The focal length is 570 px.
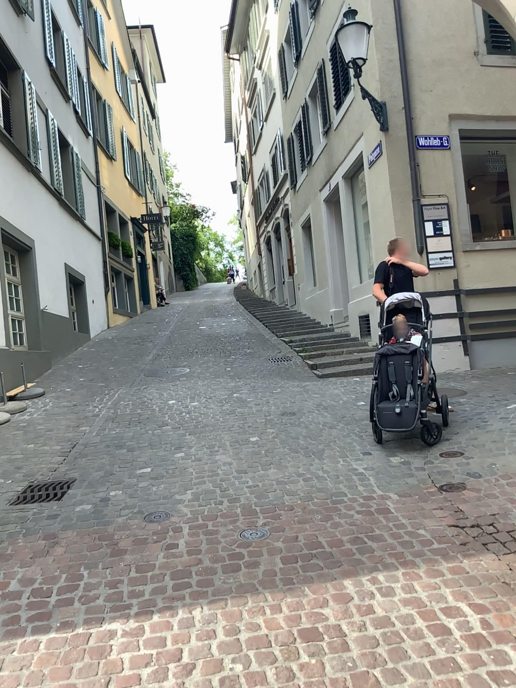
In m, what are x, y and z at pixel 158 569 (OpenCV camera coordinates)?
(-0.51, 1.20, 2.94)

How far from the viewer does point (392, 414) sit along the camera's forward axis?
472 cm

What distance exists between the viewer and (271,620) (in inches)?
96.5

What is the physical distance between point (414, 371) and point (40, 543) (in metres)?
3.21

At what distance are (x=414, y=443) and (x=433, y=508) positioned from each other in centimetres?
117

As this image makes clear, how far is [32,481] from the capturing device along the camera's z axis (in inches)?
179

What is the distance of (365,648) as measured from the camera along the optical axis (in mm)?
2234

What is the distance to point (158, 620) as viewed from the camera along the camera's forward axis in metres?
2.50

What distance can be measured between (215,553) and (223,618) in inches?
23.5

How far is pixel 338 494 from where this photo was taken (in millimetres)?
3840

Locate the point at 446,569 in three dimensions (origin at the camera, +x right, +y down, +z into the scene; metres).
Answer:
(0.92, 1.14, 2.79)

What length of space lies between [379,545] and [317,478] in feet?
3.50

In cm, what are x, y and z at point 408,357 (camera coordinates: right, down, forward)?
(130, 18, 492)

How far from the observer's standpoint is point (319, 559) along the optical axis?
2.96 metres

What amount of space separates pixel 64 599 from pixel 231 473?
178cm

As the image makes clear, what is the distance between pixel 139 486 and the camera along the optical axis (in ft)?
13.8

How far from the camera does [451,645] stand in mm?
2213
